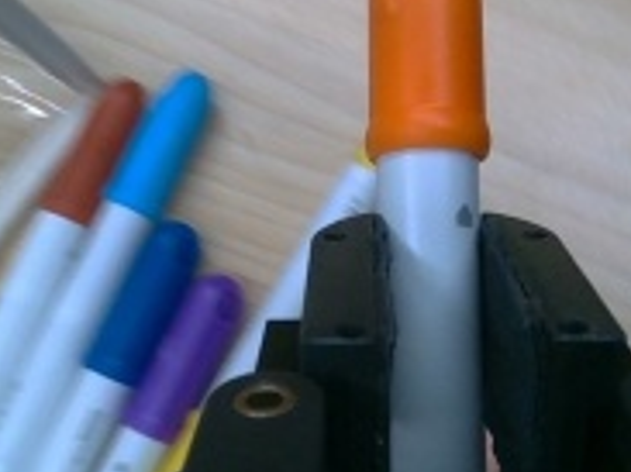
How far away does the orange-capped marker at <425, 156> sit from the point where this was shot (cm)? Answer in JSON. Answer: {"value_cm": 9.9}
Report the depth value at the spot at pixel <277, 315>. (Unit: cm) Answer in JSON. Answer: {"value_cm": 20.6}
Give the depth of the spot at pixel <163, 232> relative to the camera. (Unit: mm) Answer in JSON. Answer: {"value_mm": 216}
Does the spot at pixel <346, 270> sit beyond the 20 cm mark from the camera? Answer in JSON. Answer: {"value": false}
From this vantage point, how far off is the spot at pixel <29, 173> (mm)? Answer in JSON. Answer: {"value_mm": 233}
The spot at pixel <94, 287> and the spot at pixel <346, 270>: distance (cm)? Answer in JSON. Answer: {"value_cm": 14.2}
